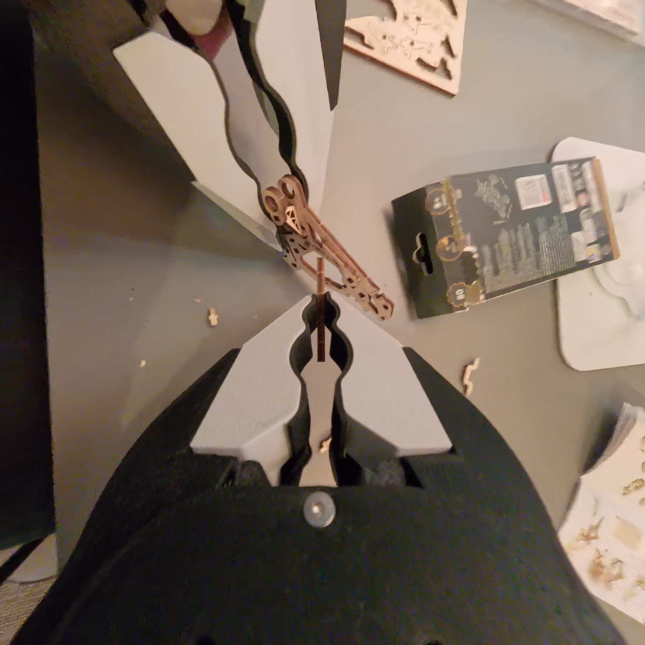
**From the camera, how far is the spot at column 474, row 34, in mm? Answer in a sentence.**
Looking through the camera, the spot at column 474, row 34 is about 236 mm away.

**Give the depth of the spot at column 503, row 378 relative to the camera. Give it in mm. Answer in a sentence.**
The camera is separated from the spot at column 503, row 378 by 239 mm.

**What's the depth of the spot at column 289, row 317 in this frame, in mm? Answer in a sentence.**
The spot at column 289, row 317 has a depth from the camera of 111 mm.

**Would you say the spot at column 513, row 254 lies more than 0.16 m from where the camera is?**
yes

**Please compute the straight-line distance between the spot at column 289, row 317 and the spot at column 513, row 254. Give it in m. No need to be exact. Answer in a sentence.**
The distance separating the spot at column 289, row 317 and the spot at column 513, row 254 is roughly 0.19 m.

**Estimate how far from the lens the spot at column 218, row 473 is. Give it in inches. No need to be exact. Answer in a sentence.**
From the viewpoint of this photo, the spot at column 218, row 473 is 2 in away.

